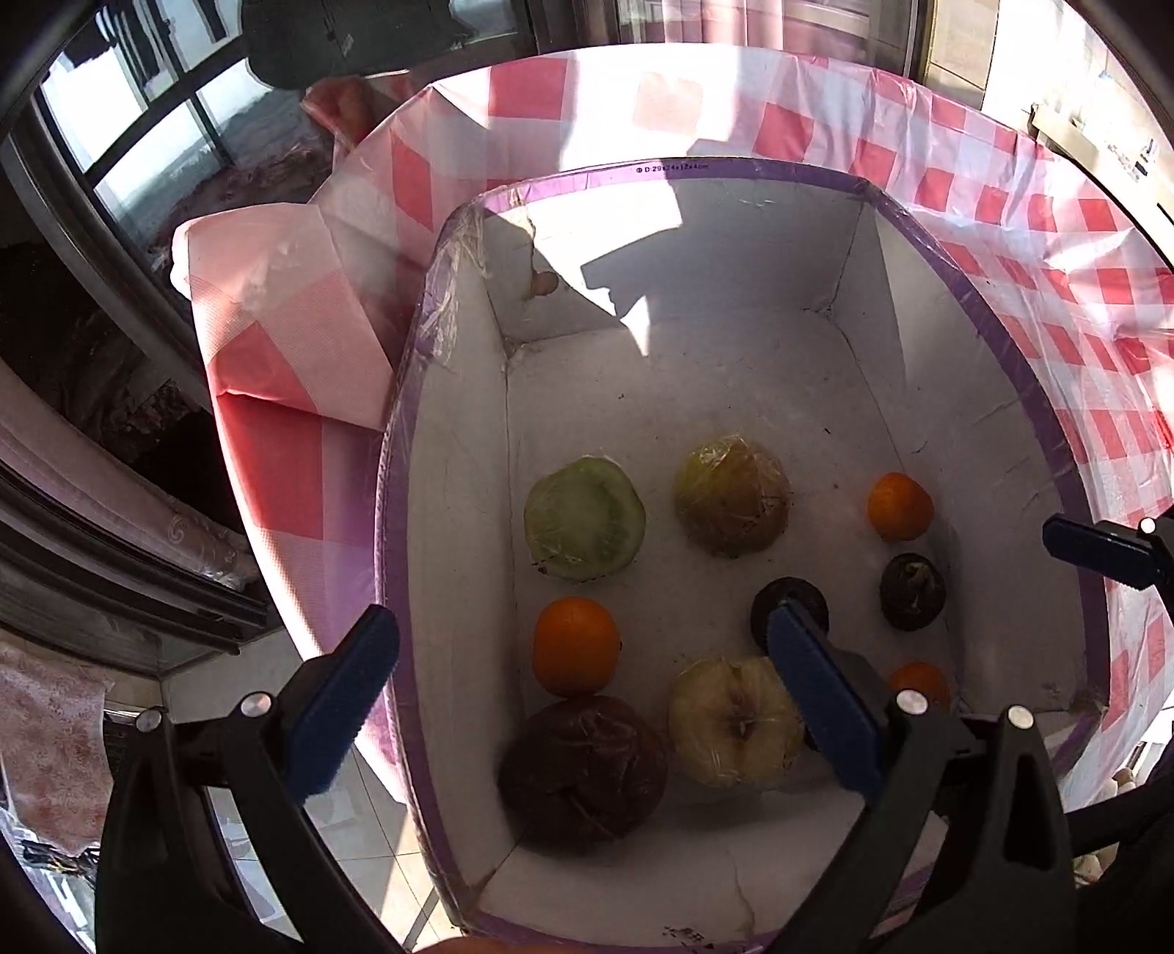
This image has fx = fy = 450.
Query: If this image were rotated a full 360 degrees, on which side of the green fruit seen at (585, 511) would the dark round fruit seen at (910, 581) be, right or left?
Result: Right.
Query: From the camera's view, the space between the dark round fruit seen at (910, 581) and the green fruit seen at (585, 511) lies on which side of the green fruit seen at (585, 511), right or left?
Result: Right.
